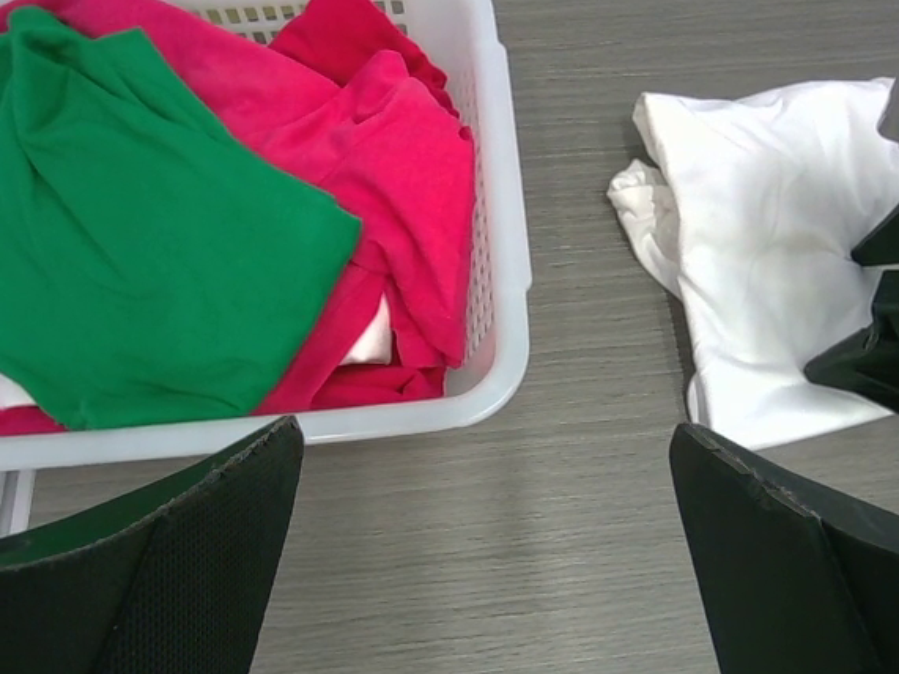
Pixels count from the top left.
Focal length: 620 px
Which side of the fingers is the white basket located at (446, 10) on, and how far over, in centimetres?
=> Left by 2.7 centimetres.
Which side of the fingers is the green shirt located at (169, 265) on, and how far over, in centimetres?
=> Left by 14.9 centimetres.
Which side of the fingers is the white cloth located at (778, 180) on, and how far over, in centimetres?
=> Right by 17.3 centimetres.
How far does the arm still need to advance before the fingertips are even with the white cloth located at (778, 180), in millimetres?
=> 241 millimetres.
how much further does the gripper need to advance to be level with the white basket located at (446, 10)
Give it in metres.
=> 0.291 metres.
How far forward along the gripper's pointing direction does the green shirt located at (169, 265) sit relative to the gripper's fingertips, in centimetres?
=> 13.1 centimetres.
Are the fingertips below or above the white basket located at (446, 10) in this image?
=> Below.
